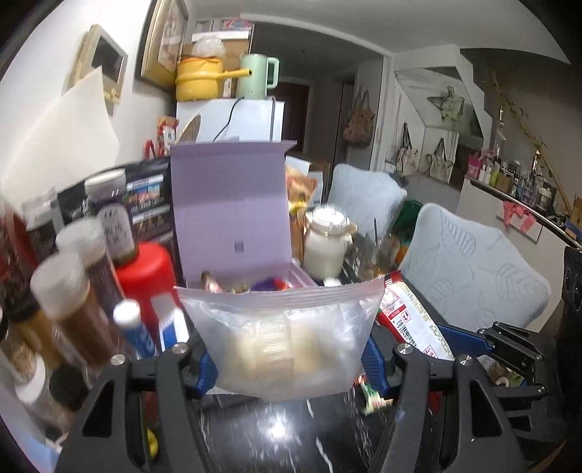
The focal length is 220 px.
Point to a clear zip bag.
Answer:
[287, 334]

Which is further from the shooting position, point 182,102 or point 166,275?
point 182,102

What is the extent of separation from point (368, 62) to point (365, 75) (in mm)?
165

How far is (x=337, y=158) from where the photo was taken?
3003mm

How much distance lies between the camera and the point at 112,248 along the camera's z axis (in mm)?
212

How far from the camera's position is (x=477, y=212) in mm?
1254

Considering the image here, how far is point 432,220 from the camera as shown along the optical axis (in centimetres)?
52.0

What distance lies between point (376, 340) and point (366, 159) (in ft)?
7.634

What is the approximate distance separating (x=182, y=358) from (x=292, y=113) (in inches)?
160.80

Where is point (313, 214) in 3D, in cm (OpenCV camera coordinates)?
(5.0, -6.8, 46.9)

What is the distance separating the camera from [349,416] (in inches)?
9.29

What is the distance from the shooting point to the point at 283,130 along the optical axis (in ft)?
11.649

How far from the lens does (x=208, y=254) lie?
38.5 centimetres

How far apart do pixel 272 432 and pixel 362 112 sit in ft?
8.220

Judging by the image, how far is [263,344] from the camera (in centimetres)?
8.0

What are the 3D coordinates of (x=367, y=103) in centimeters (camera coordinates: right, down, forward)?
(81.6, -150.6, 189.7)

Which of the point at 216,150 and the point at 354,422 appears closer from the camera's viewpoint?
the point at 354,422

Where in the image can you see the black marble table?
(291, 436)

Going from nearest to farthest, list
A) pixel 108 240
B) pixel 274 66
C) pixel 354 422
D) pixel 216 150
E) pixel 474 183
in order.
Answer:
1. pixel 108 240
2. pixel 354 422
3. pixel 216 150
4. pixel 274 66
5. pixel 474 183

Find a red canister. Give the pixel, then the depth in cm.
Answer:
(146,269), 24.4 cm

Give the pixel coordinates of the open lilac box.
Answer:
(232, 207)
